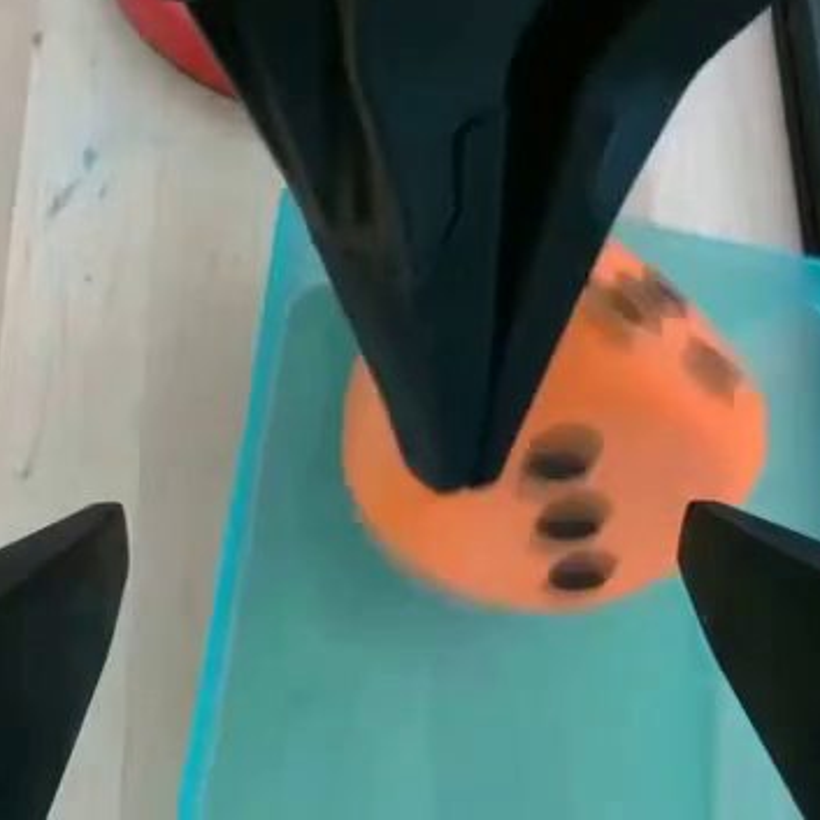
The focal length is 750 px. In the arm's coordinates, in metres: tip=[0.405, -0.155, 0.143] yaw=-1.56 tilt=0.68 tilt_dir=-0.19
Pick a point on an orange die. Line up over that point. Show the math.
Orange die: at (570, 486)
Spot straight below the gripper: (296, 592)
Gap right in the picture ≈ 0.050 m
Gap up in the picture ≈ 0.017 m
Picture right, in the arm's axes = (cos(yaw), sin(yaw)) = (cos(-1.56), sin(-1.56)) = (0.011, -1.000)
Picture up, in the arm's axes = (-sin(yaw), cos(yaw)) = (1.000, 0.011)
Move = gap right × picture right + gap up × picture up = 0.050 × (0.011, -1.000) + 0.017 × (1.000, 0.011) = (0.018, -0.050) m
Target = tip + move = (0.405, -0.155) + (0.018, -0.050) = (0.423, -0.205) m
Length of the move = √(0.018² + (-0.050)²) = 0.053 m
Already lined up (within 0.02 m)? 0.053 ≥ 0.02, so no
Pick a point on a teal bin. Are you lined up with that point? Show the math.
Teal bin: at (256, 658)
Spot straight below the gripper: (296, 592)
Gap right in the picture ≈ -0.012 m
Gap up in the picture ≈ -0.020 m
Picture right, in the arm's axes = (cos(yaw), sin(yaw)) = (cos(-1.56), sin(-1.56)) = (0.011, -1.000)
Picture up, in the arm's axes = (-sin(yaw), cos(yaw)) = (1.000, 0.011)
Move = gap right × picture right + gap up × picture up = -0.012 × (0.011, -1.000) + (-0.020) × (1.000, 0.011) = (-0.020, 0.012) m
Target = tip + move = (0.405, -0.155) + (-0.020, 0.012) = (0.385, -0.143) m
Length of the move = √((-0.020)² + 0.012²) = 0.023 m
Lined up (within 0.02 m)? 0.023 ≥ 0.02, so no
